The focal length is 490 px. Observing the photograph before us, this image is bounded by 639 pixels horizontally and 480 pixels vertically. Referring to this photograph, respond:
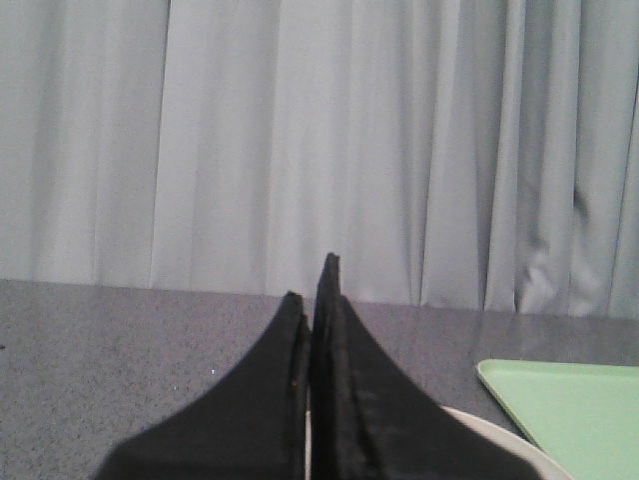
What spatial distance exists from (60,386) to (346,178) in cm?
48.3

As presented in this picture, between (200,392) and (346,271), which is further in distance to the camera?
(346,271)

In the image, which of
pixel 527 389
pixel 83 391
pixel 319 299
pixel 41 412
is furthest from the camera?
pixel 527 389

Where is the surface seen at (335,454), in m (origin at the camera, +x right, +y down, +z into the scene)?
(0.002, 0.033, 0.069)

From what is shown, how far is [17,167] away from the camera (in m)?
0.763

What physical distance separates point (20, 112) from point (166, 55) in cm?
23.9

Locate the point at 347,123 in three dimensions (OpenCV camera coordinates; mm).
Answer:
(44, -150, 779)

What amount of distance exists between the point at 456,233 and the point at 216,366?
1.460 feet

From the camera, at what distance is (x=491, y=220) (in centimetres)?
81.0

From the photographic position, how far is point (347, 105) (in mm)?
777

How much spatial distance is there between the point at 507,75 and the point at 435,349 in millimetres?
440

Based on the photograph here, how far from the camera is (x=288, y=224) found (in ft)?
2.604

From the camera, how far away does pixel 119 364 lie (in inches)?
20.76

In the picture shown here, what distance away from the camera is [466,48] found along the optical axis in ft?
2.494

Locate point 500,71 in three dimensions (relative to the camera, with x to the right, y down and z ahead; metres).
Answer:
(0.288, -0.233, 0.788)

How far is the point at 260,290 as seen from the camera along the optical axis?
0.808 meters

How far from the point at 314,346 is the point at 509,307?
799 mm

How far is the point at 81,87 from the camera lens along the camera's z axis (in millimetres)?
755

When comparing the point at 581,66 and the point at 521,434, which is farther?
the point at 581,66

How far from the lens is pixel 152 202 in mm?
779

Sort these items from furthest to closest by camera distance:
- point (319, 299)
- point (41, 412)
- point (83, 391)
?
point (83, 391), point (41, 412), point (319, 299)

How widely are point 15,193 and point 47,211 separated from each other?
54 millimetres
